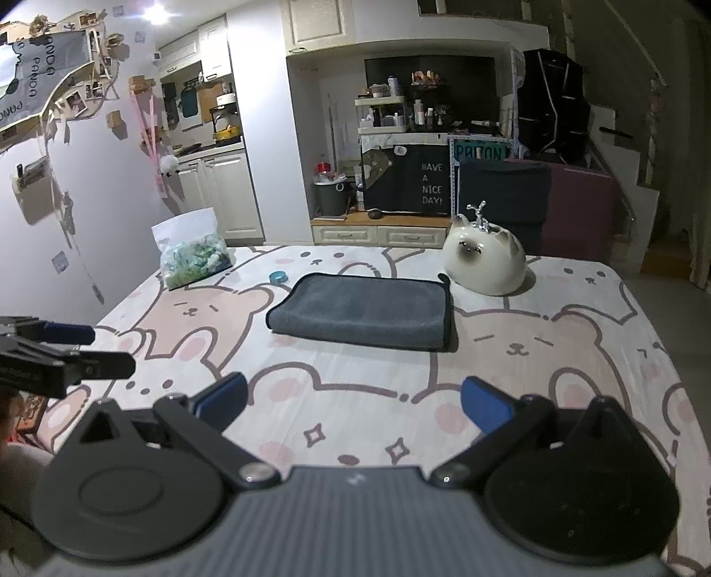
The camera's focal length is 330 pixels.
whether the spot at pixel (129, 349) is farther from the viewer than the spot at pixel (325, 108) No.
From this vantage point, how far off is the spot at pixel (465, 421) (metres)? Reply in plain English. Roughly 0.37 m.
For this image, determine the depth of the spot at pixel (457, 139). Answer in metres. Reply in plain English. About 1.83 m from the camera.
